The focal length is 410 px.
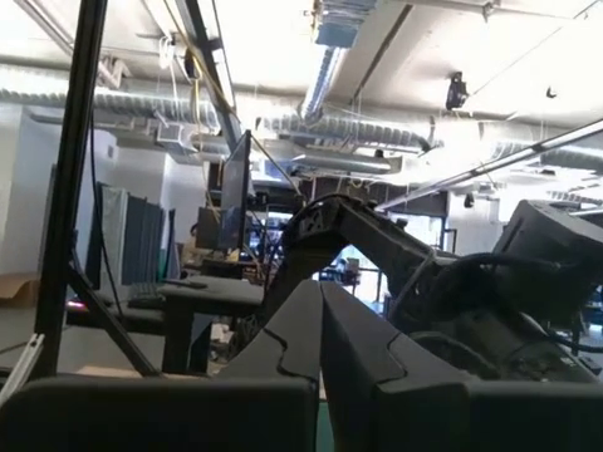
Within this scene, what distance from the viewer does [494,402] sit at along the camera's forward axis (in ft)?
0.116

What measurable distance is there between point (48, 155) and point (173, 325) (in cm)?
509.5

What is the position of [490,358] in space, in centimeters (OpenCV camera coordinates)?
(13.0, 9.2, 28.6)

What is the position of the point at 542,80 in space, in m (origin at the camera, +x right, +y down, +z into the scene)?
(2.114, -1.277, 3.662)

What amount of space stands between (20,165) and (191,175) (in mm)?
2050

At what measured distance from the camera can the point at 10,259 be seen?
4.717 m

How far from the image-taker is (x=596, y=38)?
3.096m

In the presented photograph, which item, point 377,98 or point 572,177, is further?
point 572,177

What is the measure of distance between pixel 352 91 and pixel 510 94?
1.499m

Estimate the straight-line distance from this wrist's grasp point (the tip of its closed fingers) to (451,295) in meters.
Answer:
0.245

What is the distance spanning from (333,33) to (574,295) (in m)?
2.960

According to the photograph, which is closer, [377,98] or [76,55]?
[76,55]

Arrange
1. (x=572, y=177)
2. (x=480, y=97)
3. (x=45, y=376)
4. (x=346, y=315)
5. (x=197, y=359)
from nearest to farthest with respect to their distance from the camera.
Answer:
1. (x=346, y=315)
2. (x=45, y=376)
3. (x=197, y=359)
4. (x=480, y=97)
5. (x=572, y=177)

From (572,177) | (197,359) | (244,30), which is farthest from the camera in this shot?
(572,177)

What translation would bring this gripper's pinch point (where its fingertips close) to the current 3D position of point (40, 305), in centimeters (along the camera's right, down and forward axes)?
(-46.4, 12.1, 58.4)

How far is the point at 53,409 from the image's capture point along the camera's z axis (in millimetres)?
34

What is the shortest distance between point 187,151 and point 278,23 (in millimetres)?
2645

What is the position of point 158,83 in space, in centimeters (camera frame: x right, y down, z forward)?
(-150.4, -150.0, 423.7)

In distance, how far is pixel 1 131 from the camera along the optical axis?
4727 mm

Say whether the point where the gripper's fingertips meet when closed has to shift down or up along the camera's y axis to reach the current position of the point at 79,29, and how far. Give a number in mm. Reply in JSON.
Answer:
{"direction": "up", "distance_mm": 374}

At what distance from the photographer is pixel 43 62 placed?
4.201 meters

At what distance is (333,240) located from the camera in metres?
0.567

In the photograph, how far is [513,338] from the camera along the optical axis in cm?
28.4

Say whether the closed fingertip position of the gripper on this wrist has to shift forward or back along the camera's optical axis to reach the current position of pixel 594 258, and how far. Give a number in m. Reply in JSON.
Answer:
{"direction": "forward", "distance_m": 0.145}

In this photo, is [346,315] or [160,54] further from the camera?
[160,54]

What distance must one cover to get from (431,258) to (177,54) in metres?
3.863

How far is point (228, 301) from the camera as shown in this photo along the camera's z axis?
1169 millimetres
